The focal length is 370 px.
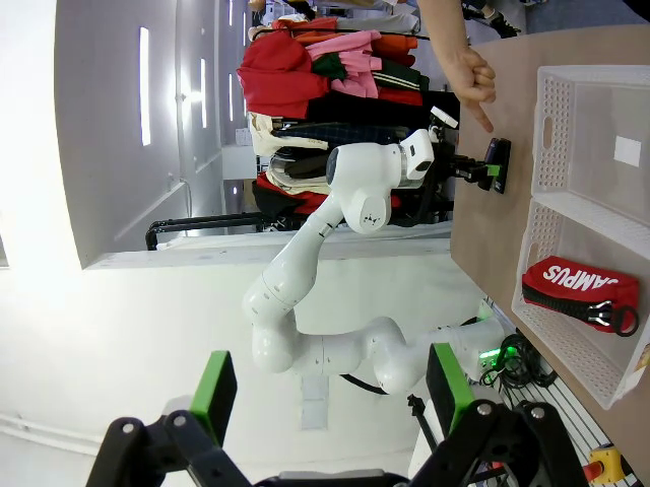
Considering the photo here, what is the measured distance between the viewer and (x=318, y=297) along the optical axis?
2.076 meters

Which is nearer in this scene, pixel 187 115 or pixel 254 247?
pixel 254 247

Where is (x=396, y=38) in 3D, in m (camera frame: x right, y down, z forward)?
(0.359, -1.063, 1.637)

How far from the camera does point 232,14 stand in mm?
4926

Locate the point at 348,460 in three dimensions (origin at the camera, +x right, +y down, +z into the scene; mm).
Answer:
(188, 1714, 2634)

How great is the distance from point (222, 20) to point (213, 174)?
250.8 centimetres

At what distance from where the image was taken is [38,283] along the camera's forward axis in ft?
5.985

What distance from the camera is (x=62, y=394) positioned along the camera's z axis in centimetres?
214.6

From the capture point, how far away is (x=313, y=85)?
160.6 cm

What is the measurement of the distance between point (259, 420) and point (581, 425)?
2184 mm

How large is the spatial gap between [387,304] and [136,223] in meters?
1.963

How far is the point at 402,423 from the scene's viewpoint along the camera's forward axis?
2524mm

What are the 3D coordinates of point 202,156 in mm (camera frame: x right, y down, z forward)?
(-1589, -1178, 4493)

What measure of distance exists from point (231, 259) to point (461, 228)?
136.5 cm

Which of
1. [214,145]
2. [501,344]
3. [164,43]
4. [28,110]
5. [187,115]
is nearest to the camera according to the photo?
[501,344]

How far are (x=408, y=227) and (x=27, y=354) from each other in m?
2.986

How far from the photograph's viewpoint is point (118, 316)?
1.944m

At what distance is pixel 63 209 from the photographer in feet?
5.513

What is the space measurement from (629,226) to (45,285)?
262.3 centimetres

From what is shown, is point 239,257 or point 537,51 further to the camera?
point 239,257

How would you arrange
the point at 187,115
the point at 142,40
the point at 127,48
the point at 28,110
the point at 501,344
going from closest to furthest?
the point at 501,344, the point at 28,110, the point at 127,48, the point at 142,40, the point at 187,115

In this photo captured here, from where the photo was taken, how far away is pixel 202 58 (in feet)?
13.939

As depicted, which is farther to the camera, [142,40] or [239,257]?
[142,40]
